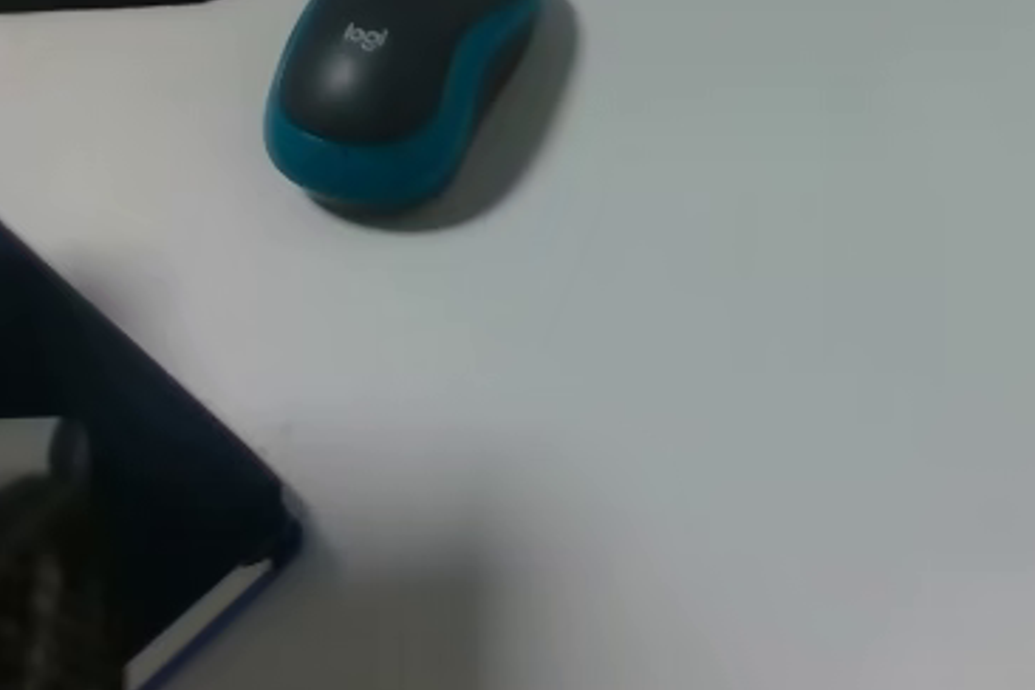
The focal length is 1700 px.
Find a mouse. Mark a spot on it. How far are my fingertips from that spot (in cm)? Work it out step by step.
Where the fingertips would meet: at (770, 595), depth ≈ 12.0 cm
Mouse: at (411, 35), depth ≈ 43.4 cm
Forward = object depth - fingertip depth = 43.4 - 12.0 = 31.4 cm
Right of the fingertips ≈ -7.9 cm
Down from the fingertips ≈ -6.2 cm
Straight-line distance = √(forward² + right² + down²) = √(31.4² + (-7.9)² + (-6.2)²) = 33.0 cm
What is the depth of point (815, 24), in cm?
47.4
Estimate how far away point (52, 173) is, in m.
0.463
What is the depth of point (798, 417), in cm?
40.4
